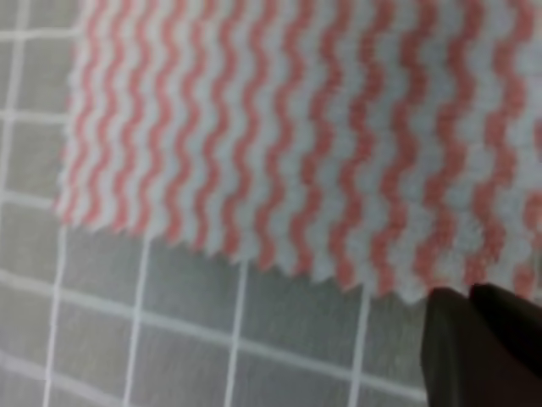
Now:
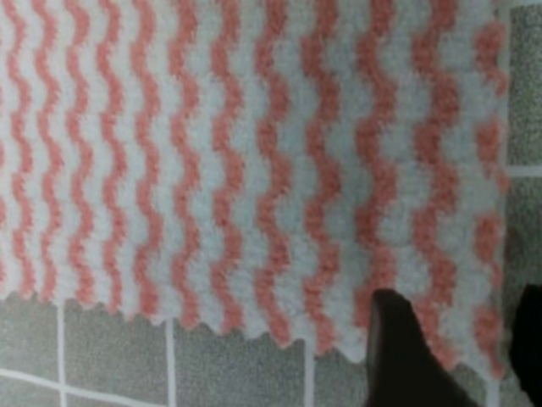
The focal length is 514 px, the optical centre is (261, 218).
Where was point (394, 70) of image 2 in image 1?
[475, 69]
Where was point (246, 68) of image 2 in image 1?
[349, 54]
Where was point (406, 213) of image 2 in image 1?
[470, 185]
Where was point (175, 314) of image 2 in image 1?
[252, 255]
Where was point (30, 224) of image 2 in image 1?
[132, 168]
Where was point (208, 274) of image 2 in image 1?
[288, 223]
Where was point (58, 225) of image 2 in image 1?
[158, 170]
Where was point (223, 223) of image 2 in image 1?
[308, 181]
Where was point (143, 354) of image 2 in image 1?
[217, 287]
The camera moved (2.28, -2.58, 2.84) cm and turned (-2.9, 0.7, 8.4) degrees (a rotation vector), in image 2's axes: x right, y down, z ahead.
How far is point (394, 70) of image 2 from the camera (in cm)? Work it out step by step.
In image 1: (475, 69)
Lens distortion: small
With the camera's turn undone = (475, 69) rotated by (2.9, -0.7, -8.4) degrees = (445, 11)
Parallax in y = 11 - 70 = -59 px
Pixels from centre = 11 - 218 = -207 px
Depth = (focal length × move down - pixels from centre × move ahead) / parallax = (514 × (-2.58) - (-207) × 2.84) / (-59) = (-1326.12 - (-587.88)) / (-59) = -738.24 / (-59) = 12.5 cm
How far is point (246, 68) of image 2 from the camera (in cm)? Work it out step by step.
In image 1: (349, 54)
Lens distortion: small
With the camera's turn undone = (349, 54) rotated by (2.9, -0.7, -8.4) degrees = (317, 14)
Parallax in x = 317 - 246 = 71 px
Pixels from centre = 317 - 261 = 56 px
Depth = (focal length × move right - pixels from centre × move ahead) / parallax = (514 × 2.28 - 56 × 2.84) / 71 = (1171.92 - 159.04) / 71 = 1012.88 / 71 = 14.3 cm
